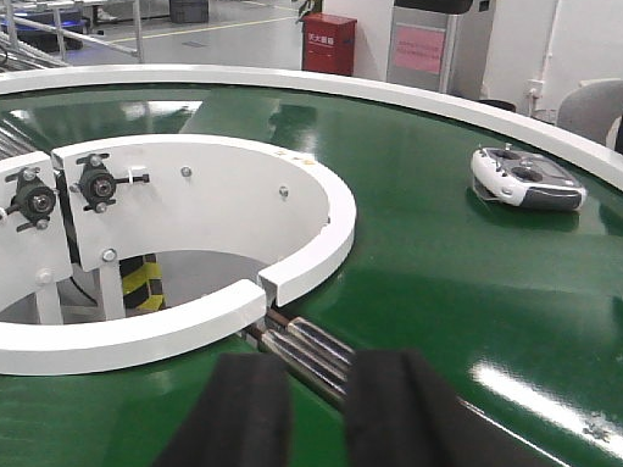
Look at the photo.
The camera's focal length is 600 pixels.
What distance separates the point at (189, 428) from the camera (cm)? Answer in a sentence.
Answer: It's roughly 9.5 cm from the lens.
Camera distance of the point at (115, 178) (cm)? Answer in a sentence.
Answer: The camera is 107.2 cm from the point at (115, 178).
What's the straight distance from the point at (534, 409) over to the point at (115, 178) (cm)? Tell me briefly.
Answer: About 78.9 cm.
Camera-to-point at (534, 409) range (cm)? Tell me briefly.
Answer: Looks like 58.7 cm.
